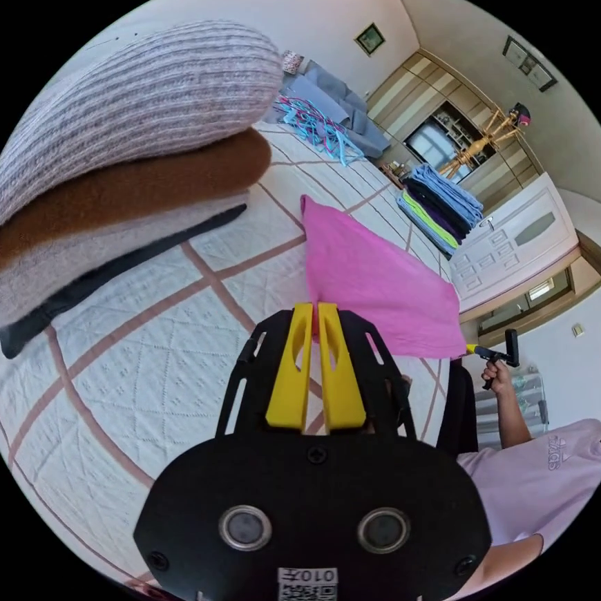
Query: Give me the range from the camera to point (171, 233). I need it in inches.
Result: 7.2 inches
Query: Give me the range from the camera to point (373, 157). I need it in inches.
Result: 106.3 inches
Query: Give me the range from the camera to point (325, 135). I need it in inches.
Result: 25.0 inches
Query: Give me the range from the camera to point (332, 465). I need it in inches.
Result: 1.6 inches
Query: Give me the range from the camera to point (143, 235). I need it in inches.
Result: 5.8 inches
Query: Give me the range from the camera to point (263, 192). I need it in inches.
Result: 13.2 inches
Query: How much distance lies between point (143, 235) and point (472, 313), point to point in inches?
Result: 130.3 inches
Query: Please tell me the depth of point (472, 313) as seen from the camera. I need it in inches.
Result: 84.0 inches
